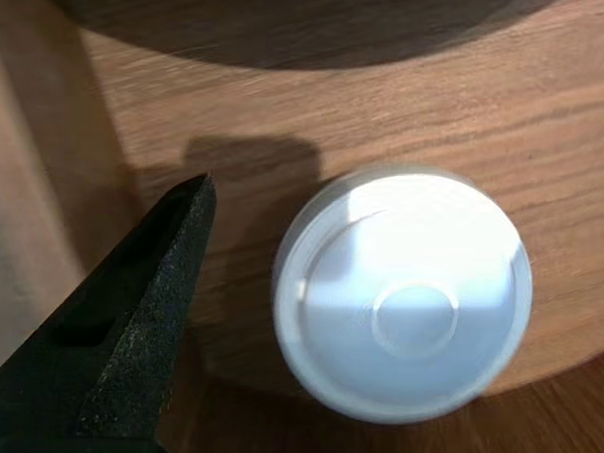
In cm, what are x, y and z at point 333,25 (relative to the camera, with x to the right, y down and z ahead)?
(1.2, -7.4, 19.2)

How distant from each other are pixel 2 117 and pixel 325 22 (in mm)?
109

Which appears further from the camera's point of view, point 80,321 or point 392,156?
point 392,156

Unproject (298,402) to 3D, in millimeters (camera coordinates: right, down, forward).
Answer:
(-1, 71, 216)

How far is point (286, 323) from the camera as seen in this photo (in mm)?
156

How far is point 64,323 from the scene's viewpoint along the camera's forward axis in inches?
3.33

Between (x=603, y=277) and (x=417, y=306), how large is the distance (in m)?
0.115

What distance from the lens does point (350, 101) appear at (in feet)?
0.651

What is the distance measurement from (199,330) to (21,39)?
4.67 inches

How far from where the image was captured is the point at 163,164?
204 millimetres

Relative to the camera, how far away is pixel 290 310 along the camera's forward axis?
15.5 cm

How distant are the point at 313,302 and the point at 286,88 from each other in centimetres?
8.6

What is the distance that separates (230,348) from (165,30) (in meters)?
0.123

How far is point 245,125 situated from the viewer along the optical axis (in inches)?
7.91

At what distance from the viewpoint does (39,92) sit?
0.152 metres

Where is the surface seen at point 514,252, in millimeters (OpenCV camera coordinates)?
(63, 8, 150)

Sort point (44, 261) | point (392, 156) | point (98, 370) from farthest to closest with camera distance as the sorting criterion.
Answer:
point (392, 156) > point (44, 261) > point (98, 370)

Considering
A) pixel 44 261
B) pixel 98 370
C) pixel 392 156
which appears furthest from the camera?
pixel 392 156

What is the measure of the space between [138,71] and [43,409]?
0.497ft

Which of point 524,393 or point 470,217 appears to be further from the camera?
point 524,393

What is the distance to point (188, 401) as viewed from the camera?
195 mm

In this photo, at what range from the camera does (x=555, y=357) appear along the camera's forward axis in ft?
0.715
